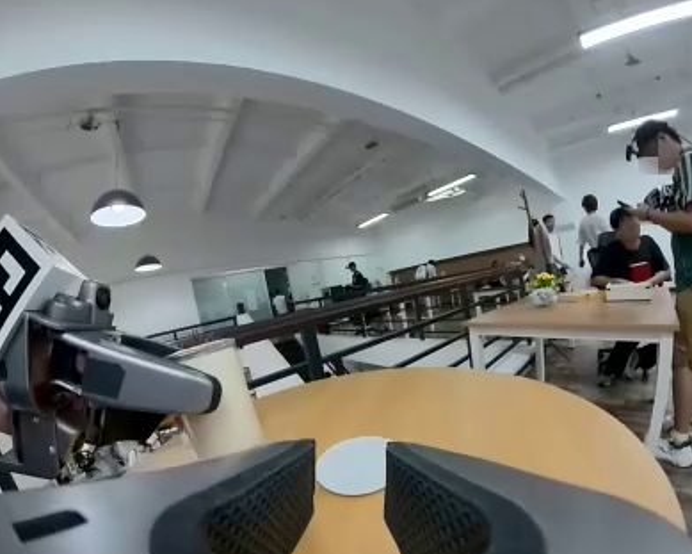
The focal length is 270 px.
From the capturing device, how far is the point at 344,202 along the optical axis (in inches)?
285.78

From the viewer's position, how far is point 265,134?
13.087ft

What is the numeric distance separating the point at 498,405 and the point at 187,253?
6.56 m

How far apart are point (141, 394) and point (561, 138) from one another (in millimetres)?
6559

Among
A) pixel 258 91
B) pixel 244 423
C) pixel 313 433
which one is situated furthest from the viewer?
pixel 258 91

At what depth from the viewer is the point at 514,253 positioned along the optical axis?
5.79 m

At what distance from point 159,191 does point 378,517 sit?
6.01 meters

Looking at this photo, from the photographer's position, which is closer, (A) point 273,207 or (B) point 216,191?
(B) point 216,191

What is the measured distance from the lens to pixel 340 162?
5.07 meters

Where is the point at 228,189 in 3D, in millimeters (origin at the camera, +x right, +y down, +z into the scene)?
(-2457, -1876, 5407)

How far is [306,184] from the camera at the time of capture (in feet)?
18.78

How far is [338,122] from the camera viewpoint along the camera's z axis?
12.362ft

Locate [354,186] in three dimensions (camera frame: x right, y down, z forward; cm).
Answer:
(19.5, -204.7, 600.0)

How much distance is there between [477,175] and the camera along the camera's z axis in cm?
541.9

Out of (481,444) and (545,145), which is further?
(545,145)

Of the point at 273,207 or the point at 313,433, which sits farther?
the point at 273,207

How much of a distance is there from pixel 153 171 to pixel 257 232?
279.4cm

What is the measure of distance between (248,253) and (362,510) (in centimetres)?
645.8

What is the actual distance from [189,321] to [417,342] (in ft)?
15.89

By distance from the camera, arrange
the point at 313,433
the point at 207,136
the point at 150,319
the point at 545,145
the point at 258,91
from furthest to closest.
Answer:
the point at 150,319
the point at 545,145
the point at 207,136
the point at 258,91
the point at 313,433

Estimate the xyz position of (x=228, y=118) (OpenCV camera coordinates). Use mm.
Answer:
(-1524, -2110, 3202)

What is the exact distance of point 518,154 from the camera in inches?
122.05

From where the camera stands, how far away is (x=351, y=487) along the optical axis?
1.071ft
